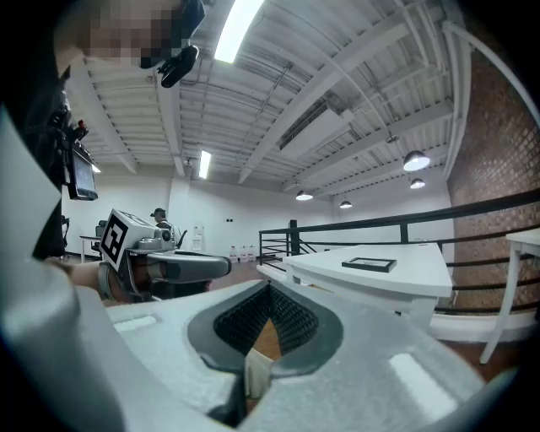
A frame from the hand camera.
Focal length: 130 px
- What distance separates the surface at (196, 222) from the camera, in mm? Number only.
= 3578
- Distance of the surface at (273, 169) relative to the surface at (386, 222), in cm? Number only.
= 375.8
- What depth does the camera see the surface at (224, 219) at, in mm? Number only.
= 4055
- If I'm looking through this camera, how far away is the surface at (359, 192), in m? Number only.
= 5.511
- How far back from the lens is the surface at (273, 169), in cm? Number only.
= 414.8
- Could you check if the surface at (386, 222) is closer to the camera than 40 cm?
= No
